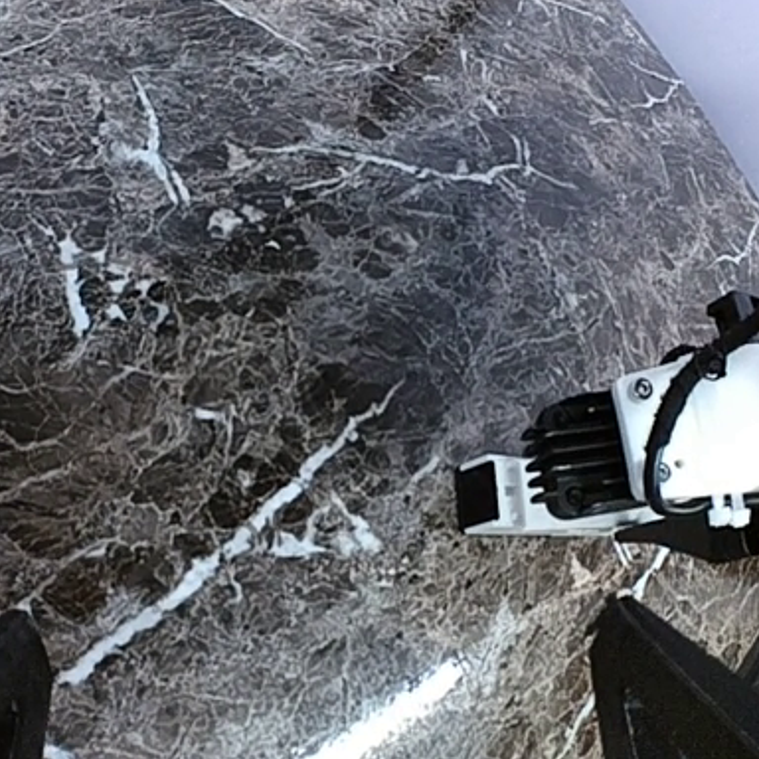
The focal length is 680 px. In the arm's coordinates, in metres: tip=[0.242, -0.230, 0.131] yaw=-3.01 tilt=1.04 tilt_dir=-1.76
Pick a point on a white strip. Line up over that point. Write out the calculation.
White strip: at (202, 570)
Where the gripper would land: (137, 650)
Error right in the image ≈ 0.021 m
Error up in the image ≈ 0.029 m
Image right, in the arm's axes = (cos(yaw), sin(yaw)) = (cos(-3.01), sin(-3.01)) = (-0.991, -0.131)
Image up, in the arm's axes = (-sin(yaw), cos(yaw)) = (0.131, -0.991)
Move = error right * image right + error up * image up = 0.021 * (-0.991, -0.131) + 0.029 * (0.131, -0.991) = (-0.017, -0.031) m
Target = tip + move = (0.242, -0.230) + (-0.017, -0.031) = (0.225, -0.261) m
Length of the move = sqrt((-0.017)^2 + (-0.031)^2) = 0.035 m
Already lined up (within 0.02 m)? 0.035 >= 0.02, so no
